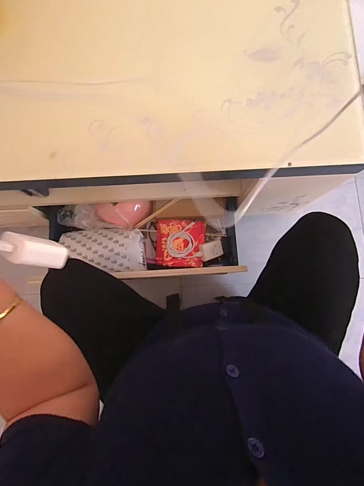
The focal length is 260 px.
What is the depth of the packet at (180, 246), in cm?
68.0
